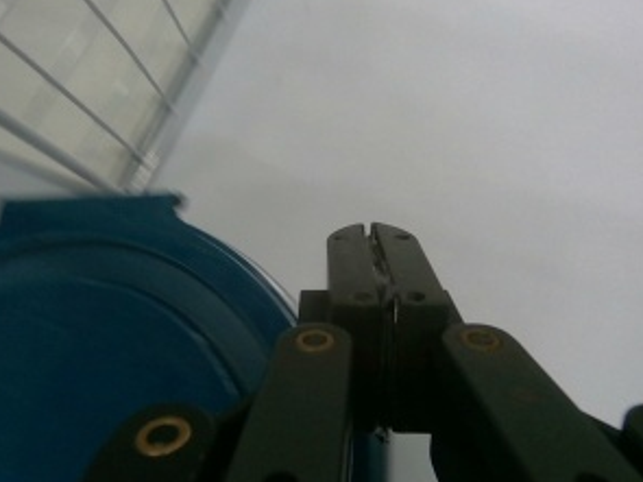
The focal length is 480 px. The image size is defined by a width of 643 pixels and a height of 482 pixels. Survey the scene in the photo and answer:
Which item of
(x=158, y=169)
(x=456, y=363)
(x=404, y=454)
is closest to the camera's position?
(x=456, y=363)

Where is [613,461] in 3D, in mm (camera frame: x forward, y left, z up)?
(48, -30, -23)

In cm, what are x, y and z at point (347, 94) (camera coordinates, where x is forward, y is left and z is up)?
(20.6, -1.1, 6.4)

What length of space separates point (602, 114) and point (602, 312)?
80 mm

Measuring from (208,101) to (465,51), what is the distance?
0.115 meters

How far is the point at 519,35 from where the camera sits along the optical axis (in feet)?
0.661

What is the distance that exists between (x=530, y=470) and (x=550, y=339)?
140 millimetres

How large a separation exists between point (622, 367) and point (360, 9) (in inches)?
7.14

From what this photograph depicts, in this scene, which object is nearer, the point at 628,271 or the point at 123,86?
the point at 628,271

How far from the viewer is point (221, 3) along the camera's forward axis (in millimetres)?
216

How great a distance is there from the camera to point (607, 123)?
0.613 ft

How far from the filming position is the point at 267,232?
19.6 cm

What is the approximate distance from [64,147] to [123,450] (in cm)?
19.0

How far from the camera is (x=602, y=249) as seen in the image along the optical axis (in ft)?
0.582

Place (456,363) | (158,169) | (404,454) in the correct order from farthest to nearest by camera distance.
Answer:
(158,169), (404,454), (456,363)

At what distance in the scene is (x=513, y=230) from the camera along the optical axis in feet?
0.602

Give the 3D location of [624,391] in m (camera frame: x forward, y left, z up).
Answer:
(0.165, -0.107, -0.053)

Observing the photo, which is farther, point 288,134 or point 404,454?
point 288,134

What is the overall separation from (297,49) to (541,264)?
5.48 inches

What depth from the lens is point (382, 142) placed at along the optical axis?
0.651 feet

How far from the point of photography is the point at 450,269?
183mm

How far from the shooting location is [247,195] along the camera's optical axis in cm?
20.1
